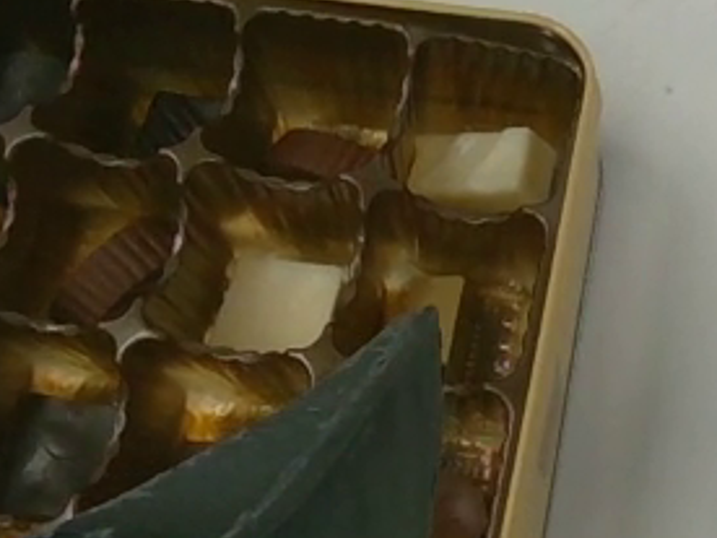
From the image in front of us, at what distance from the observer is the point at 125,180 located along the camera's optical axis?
0.29m

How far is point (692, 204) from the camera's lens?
0.988 ft

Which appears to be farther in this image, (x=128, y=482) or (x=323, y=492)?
(x=128, y=482)

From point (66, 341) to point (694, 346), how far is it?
5.99 inches

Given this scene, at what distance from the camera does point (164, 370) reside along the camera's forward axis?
27.2 centimetres

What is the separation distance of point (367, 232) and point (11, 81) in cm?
11.0

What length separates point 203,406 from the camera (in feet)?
0.91

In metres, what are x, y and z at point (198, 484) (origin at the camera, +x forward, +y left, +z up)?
(0.095, 0.012, -0.017)

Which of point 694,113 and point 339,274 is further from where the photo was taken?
point 694,113

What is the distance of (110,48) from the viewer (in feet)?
1.00

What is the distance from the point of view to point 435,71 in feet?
0.91

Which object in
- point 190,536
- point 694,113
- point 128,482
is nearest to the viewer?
point 190,536

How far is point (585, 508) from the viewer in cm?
28.0

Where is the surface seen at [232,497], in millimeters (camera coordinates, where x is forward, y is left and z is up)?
(91, 9, -17)

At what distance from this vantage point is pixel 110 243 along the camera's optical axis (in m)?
0.29

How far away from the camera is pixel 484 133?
0.29 meters

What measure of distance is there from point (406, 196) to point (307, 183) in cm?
3.2

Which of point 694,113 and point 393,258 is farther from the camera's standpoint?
point 694,113

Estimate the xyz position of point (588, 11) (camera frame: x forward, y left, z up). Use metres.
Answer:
(0.329, -0.069, 0.077)

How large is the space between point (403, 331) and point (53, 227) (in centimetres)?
17.5

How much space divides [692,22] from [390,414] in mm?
241

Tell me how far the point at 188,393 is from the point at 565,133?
0.353 feet

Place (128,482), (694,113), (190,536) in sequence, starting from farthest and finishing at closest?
(694,113), (128,482), (190,536)
